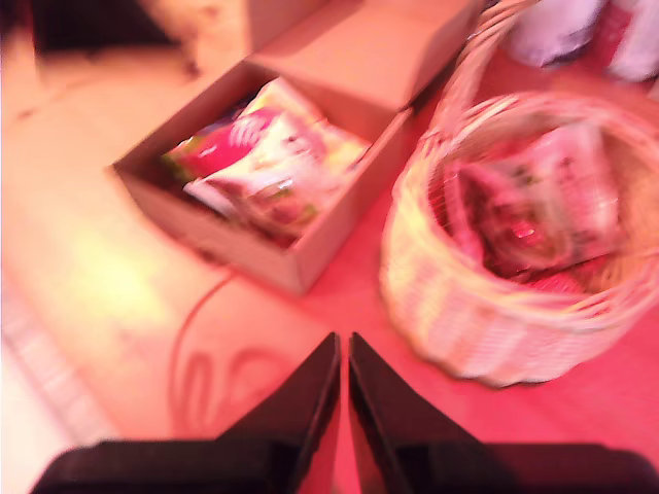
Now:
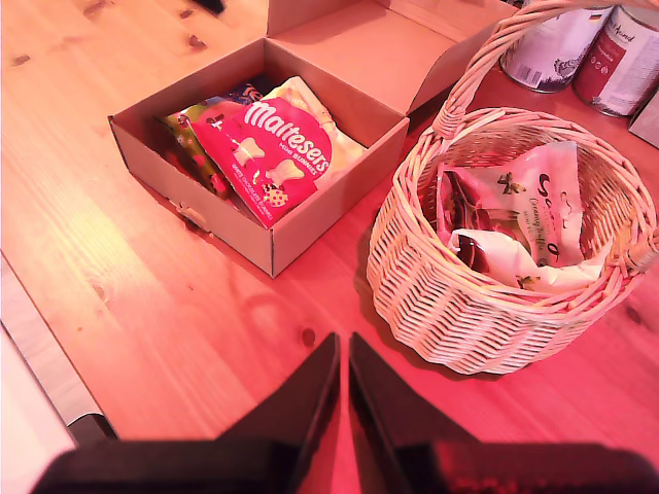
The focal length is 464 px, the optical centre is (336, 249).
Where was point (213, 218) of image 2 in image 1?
[231, 247]
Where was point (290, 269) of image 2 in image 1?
[310, 289]
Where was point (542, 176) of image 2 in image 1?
[563, 160]
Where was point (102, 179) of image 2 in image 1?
[115, 222]
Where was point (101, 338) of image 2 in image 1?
[130, 383]
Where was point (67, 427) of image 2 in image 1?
hidden
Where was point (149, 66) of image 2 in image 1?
[150, 101]
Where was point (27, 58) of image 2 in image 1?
[31, 111]
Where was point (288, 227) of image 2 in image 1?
[301, 250]
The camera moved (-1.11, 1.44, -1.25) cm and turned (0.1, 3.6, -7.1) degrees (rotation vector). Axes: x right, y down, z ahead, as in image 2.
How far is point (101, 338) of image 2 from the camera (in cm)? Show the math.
In image 1: (130, 383)
Lens distortion: small
With the camera's turn undone = (130, 383) rotated by (-0.1, -3.6, 7.1) degrees = (78, 359)
Parallax in x = 78 - 101 = -23 px
Pixels from centre = 78 - 336 = -258 px
Depth = (focal length * move right - pixels from centre * move ahead) / parallax = (464 * (-1.11) - (-258) * (-1.25)) / (-23) = (-515.04 - 322.5) / (-23) = -837.54 / (-23) = 36.4 cm
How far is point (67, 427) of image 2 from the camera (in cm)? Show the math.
In image 1: hidden, so can't triangulate
Depth by eye ≈ 32.5 cm
